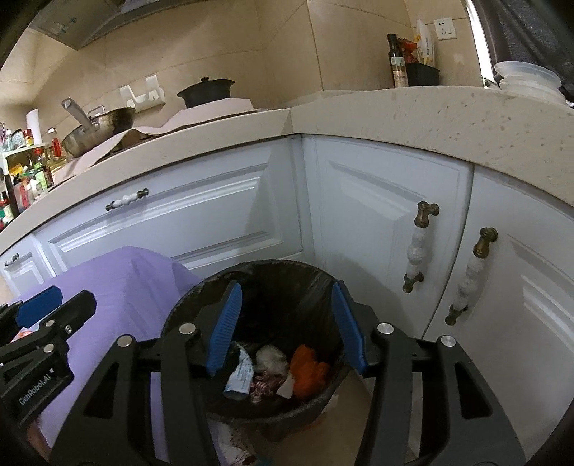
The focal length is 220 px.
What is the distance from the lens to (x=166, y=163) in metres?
0.391

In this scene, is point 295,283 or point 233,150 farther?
point 233,150

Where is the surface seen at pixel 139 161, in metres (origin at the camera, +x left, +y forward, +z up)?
(0.303, 0.364, 0.143)

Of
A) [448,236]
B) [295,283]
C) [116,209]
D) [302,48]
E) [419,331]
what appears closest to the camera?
[448,236]

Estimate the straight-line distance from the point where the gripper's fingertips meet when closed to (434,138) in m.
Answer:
0.173

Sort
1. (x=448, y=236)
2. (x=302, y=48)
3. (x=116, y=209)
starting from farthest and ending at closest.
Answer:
1. (x=302, y=48)
2. (x=116, y=209)
3. (x=448, y=236)

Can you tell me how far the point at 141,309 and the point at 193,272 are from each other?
29.0 cm

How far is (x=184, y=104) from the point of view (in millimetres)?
777

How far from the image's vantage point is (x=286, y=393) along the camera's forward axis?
265 millimetres

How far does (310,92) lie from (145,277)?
0.627 m

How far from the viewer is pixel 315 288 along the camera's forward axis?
33.1 centimetres

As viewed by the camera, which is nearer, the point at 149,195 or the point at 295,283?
the point at 295,283

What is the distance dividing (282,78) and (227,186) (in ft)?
1.796

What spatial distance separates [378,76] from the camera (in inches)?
20.44

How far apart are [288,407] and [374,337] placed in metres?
0.281

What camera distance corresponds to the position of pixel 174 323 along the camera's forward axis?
27.8cm

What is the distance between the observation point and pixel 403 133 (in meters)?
0.180

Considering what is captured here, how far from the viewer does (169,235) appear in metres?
0.471

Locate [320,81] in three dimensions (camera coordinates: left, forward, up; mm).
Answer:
(-88, 491, 402)

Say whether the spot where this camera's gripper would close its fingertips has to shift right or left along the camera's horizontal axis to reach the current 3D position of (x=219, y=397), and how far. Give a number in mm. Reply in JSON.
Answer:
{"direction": "left", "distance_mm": 97}

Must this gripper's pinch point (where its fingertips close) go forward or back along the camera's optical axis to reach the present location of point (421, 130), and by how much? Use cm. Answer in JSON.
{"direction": "forward", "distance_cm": 2.8}

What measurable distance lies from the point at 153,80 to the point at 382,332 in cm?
102.2

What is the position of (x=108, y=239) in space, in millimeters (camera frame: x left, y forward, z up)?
(440, 413, -19)

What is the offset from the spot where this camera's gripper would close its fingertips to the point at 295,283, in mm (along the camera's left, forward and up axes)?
(-12, 230, -49)

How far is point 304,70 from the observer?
537mm

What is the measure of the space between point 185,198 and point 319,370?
428 millimetres

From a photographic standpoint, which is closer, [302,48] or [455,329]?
[455,329]
